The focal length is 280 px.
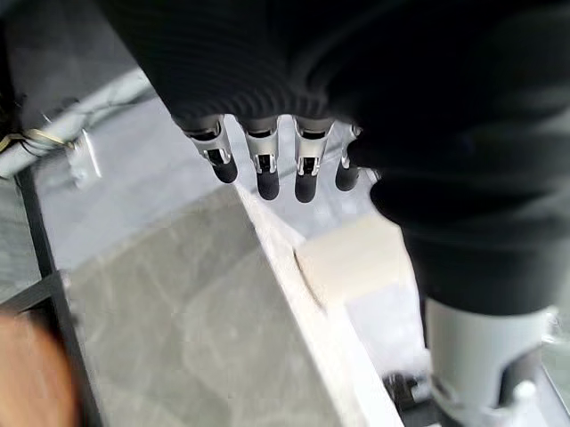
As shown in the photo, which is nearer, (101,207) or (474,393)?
(474,393)

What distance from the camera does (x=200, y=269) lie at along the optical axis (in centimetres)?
18.6

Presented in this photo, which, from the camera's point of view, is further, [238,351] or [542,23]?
[238,351]

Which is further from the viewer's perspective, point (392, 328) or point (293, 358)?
point (392, 328)

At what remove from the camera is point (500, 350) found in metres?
0.073

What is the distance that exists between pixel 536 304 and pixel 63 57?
1.221 metres

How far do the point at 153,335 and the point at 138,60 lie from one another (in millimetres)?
168

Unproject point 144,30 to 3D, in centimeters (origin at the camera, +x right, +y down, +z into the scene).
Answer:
(-3.3, -4.5, 6.3)

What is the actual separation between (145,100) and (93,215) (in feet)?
1.127

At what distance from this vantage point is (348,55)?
0.180ft

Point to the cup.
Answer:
(354, 261)

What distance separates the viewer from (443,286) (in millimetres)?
70

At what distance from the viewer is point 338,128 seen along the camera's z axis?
671mm

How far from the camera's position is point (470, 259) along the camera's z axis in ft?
0.200

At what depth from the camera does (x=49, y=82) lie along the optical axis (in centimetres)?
84.2

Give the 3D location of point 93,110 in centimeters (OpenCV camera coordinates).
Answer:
(-51.5, -31.0, 72.5)

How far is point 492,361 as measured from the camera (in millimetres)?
76

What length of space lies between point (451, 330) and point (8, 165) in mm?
1043
